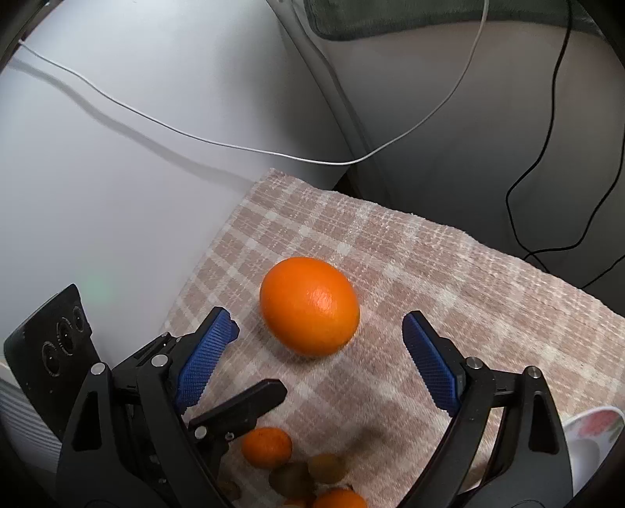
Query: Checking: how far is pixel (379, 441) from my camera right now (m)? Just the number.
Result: 0.121
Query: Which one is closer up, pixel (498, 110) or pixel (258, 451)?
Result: pixel (258, 451)
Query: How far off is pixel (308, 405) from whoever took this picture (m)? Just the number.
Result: 0.155
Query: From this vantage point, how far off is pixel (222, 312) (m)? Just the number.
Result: 0.105
